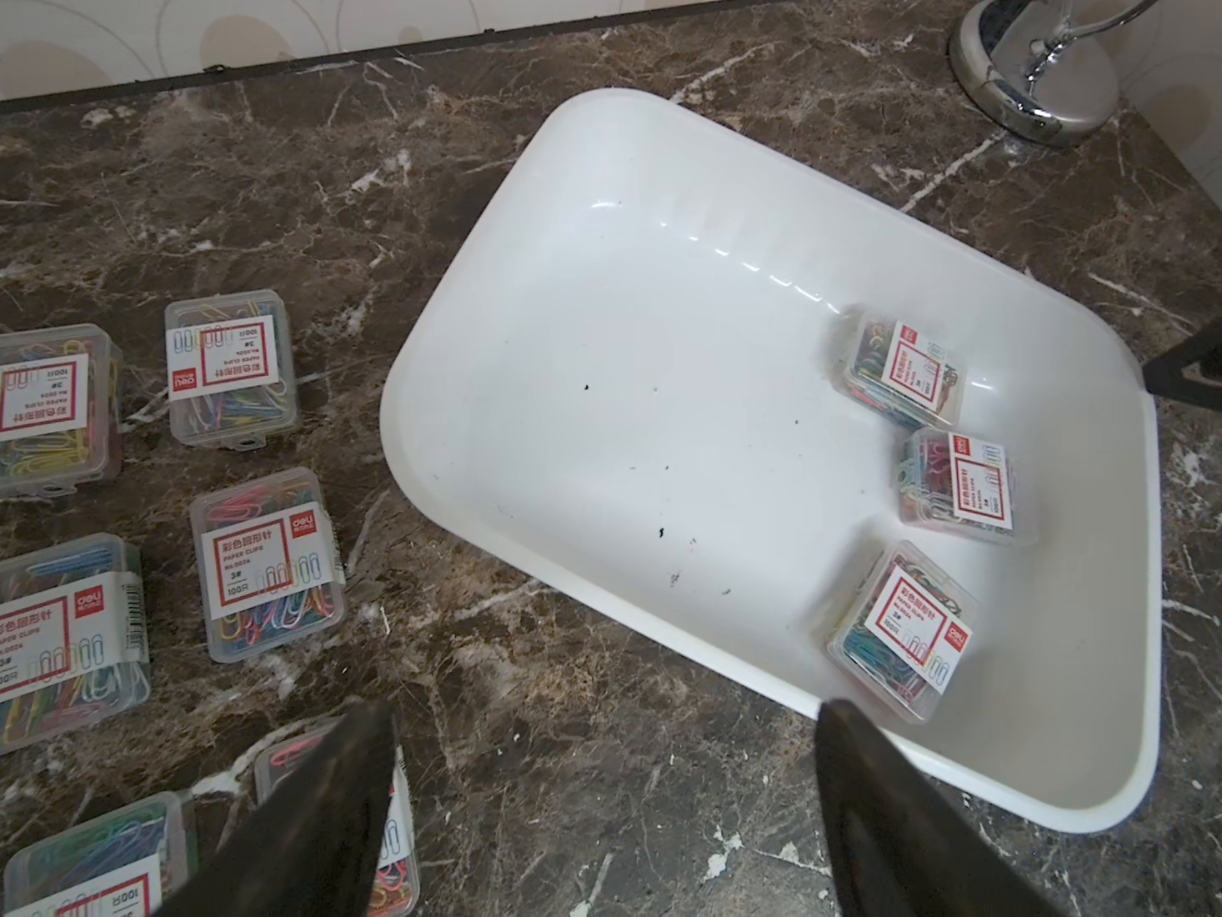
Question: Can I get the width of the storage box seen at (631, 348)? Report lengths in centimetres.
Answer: Roughly 35.1 centimetres.

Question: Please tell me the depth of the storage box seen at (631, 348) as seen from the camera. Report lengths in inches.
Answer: Its depth is about 12.9 inches.

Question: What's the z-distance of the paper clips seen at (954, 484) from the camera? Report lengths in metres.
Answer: Somewhere near 0.307 metres.

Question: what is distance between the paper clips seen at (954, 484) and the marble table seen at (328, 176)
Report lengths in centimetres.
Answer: Roughly 40.2 centimetres in a straight line.

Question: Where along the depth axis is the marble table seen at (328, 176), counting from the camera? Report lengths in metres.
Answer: 0.344 metres from the camera.

